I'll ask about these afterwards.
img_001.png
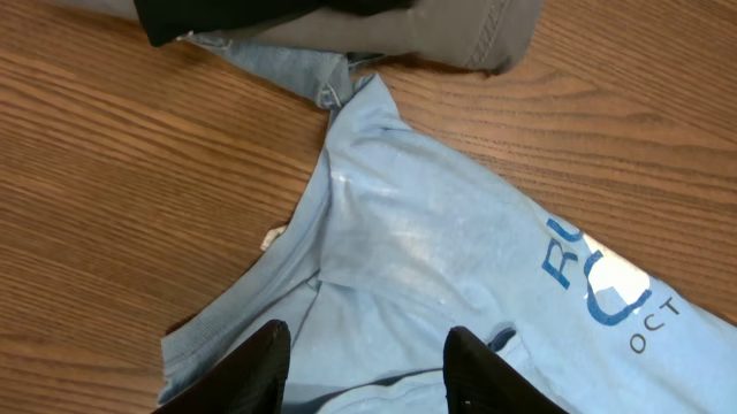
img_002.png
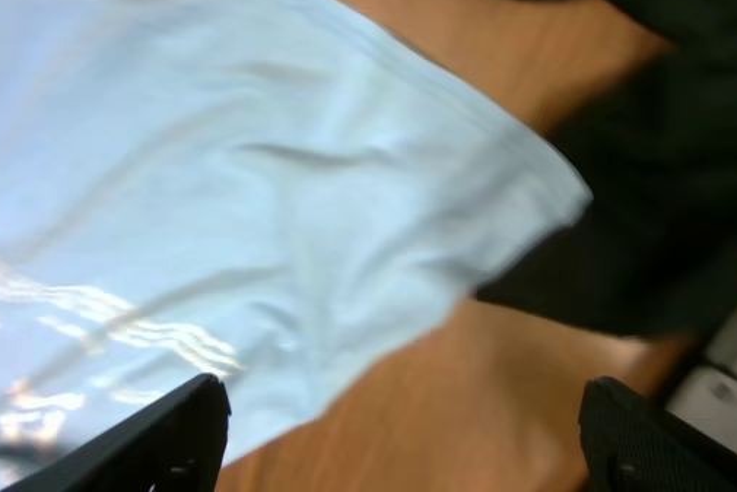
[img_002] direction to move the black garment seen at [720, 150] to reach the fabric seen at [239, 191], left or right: left
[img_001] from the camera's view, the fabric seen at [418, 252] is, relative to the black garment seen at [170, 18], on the right.
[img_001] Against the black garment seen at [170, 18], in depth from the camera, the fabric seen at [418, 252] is farther.
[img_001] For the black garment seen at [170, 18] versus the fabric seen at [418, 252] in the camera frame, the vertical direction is up.
